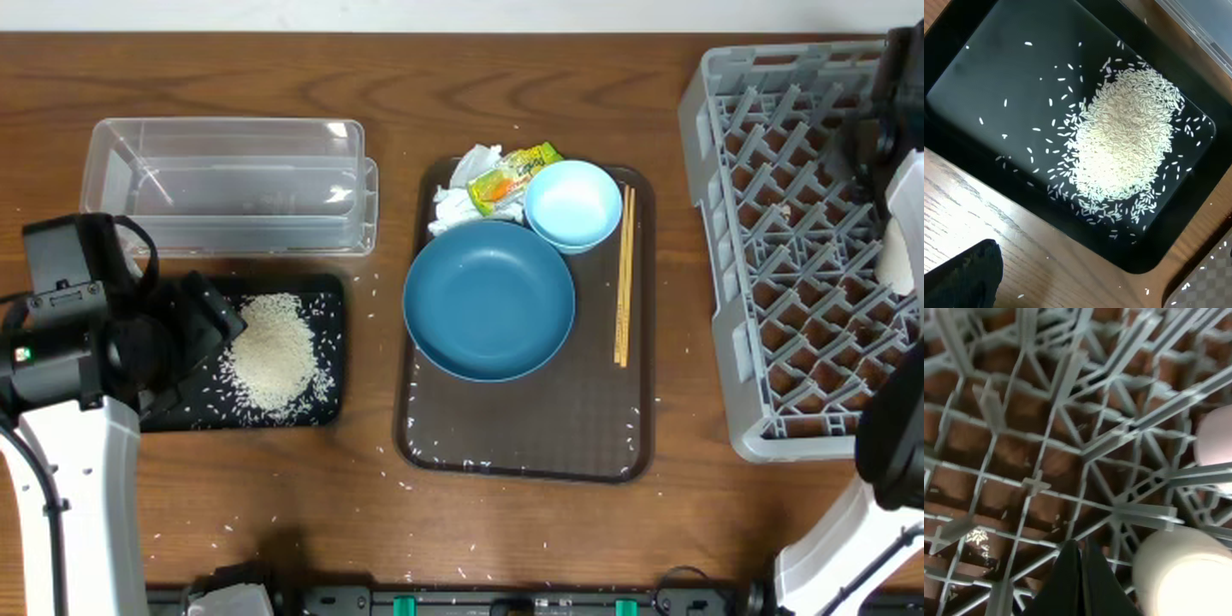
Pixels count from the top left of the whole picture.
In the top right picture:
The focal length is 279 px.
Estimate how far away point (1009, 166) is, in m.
0.26
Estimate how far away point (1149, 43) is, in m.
0.26
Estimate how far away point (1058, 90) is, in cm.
26.2
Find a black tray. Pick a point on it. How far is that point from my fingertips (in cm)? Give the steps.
Where the fingertips would meet: pixel (1112, 253), depth ≈ 9.5 cm
Black tray: pixel (933, 86), depth ≈ 24.0 cm
Ahead = object depth − fingertip depth = 24.0 − 9.5 = 14.5 cm
Right of the fingertips ≈ -15.8 cm
Down from the fingertips ≈ -9.4 cm
Total distance = √(ahead² + right² + down²) = √(14.5² + (-15.8)² + (-9.4)²) = 23.4 cm
